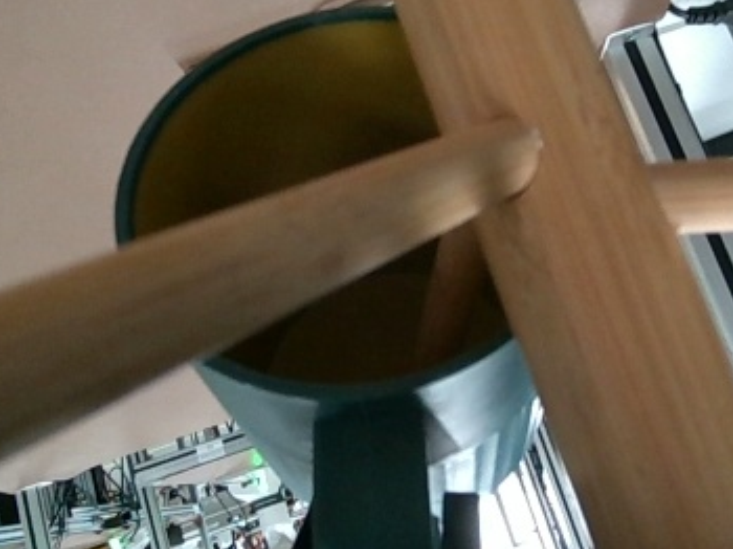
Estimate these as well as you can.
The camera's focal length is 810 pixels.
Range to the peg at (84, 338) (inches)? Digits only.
2.6
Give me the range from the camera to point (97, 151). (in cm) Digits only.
55.2
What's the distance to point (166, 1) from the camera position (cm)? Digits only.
42.6
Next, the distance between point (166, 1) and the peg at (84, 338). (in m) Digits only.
0.396
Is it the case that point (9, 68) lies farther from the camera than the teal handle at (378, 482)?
Yes
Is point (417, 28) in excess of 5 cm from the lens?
Yes
